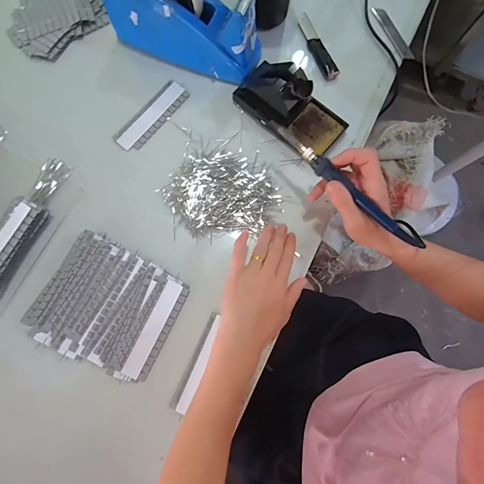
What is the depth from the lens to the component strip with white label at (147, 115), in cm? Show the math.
Edge pixels: (182, 86), (121, 148)
Actual size across the view ≈ 12.6 cm
Size in the image = √((182 - 121)² + (148 - 86)²) = 87 px
Focal length ≈ 300 px
Depth = focal length × actual size / size in the image = 300 × 12.6 / 87 = 43.4 cm
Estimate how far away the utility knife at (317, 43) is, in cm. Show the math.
Edge pixels: (300, 18), (334, 79)
Actual size across the view ≈ 10.7 cm
Size in the image = √((334 - 300)² + (79 - 18)²) = 70 px
Depth = focal length × actual size / size in the image = 300 × 10.7 / 70 = 45.9 cm
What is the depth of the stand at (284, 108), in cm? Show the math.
Edge pixels: (251, 71), (335, 141)
Actual size across the view ≈ 15.0 cm
Size in the image = √((335 - 251)² + (141 - 71)²) = 109 px
Depth = focal length × actual size / size in the image = 300 × 15.0 / 109 = 41.3 cm
